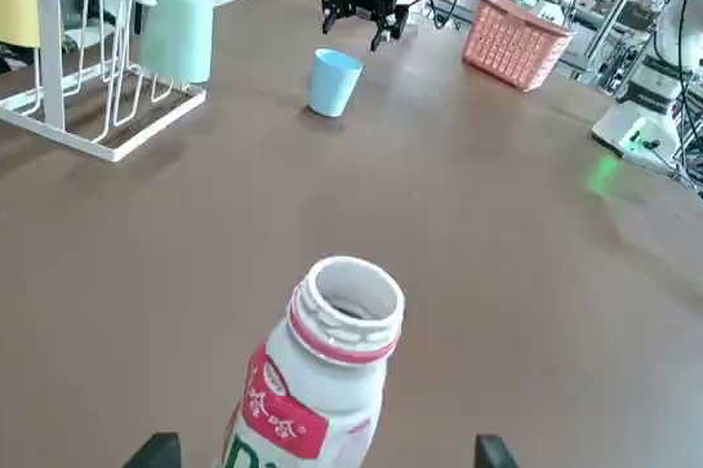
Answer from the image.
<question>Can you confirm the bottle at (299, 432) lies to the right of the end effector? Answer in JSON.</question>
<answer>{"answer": false}</answer>
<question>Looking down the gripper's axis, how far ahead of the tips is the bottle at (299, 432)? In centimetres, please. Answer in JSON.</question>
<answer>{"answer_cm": 2.4}</answer>
